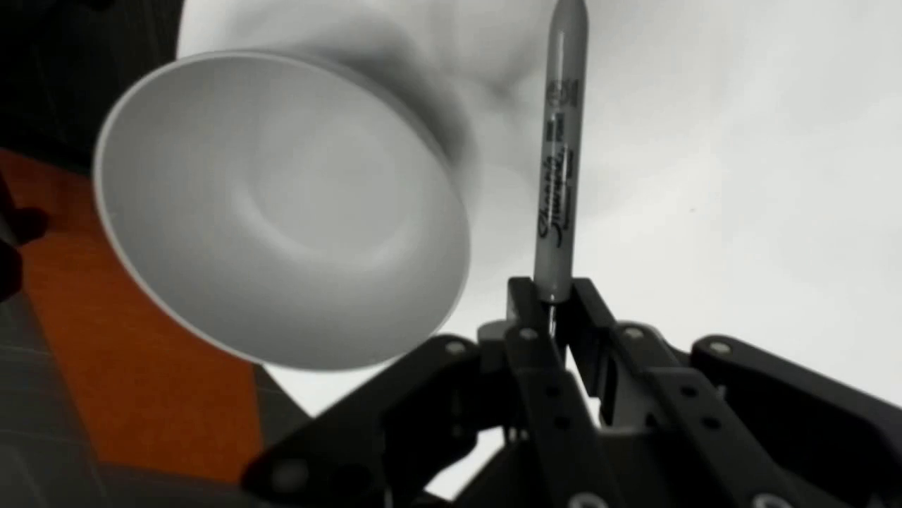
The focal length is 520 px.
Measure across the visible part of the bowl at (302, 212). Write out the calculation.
Physical size ≈ 15.7 cm
Edge pixels: (251, 360), (311, 63)
Size in the image = √((311 − 251)² + (360 − 63)²) = 303 px
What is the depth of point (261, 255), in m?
0.31
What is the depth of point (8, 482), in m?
1.97
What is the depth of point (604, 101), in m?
0.27
